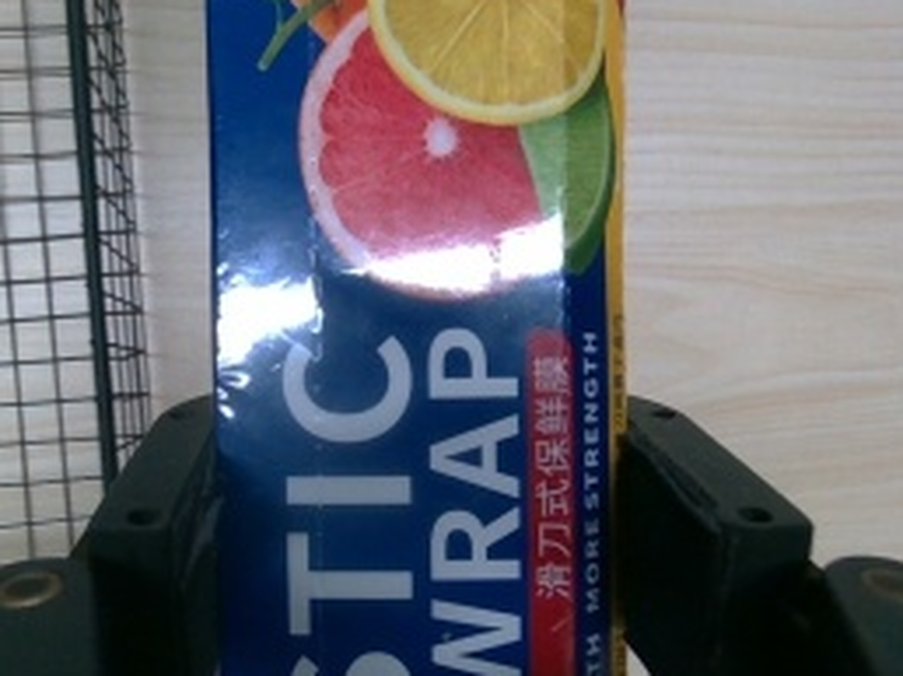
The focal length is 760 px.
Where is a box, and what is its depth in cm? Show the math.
Location: (418, 96)
Edge pixels: (219, 403), (622, 401)
Apparent span = sqrt((622 - 219)^2 + (403 - 401)^2) = 403 px
Real span: about 3.9 cm
Depth = focal length * real span / apparent span = 760 * 3.9 / 403 = 7.4 cm
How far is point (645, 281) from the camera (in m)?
0.263
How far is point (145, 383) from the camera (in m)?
0.248
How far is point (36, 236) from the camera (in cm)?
24.1
